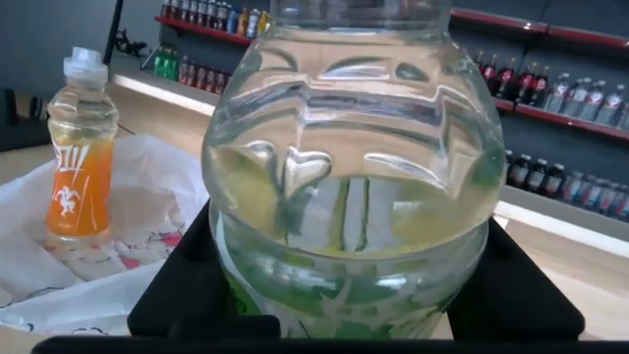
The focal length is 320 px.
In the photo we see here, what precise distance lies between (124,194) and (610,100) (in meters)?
2.13

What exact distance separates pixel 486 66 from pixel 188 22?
182.5 cm

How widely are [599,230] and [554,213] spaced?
1.80 inches

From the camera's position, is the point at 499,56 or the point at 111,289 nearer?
the point at 111,289

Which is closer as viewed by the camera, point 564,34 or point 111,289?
point 111,289

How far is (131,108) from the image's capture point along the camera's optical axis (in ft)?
2.44

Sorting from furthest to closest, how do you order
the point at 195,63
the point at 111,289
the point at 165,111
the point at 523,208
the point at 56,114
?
the point at 195,63 → the point at 165,111 → the point at 523,208 → the point at 56,114 → the point at 111,289

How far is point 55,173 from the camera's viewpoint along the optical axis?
0.37m

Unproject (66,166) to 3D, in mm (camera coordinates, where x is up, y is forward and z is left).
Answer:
(10, 362, 282)

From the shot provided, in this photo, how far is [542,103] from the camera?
1.70 m

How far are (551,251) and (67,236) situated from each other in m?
0.67

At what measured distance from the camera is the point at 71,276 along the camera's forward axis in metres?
0.34

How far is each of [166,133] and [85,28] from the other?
0.24 m

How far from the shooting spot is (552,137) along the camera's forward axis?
175.7 cm

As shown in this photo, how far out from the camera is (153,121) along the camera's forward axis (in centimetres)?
73.2

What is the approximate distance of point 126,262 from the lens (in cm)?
39.3

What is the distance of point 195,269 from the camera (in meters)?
0.07

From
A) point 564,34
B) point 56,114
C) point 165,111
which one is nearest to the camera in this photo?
point 56,114

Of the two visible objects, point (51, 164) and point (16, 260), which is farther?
point (51, 164)

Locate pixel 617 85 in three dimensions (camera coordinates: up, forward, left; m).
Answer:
(0.459, 1.610, -1.538)

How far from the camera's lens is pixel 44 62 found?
0.61 meters

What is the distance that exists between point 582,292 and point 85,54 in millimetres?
739

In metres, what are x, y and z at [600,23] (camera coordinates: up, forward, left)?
(0.756, 1.579, -1.423)
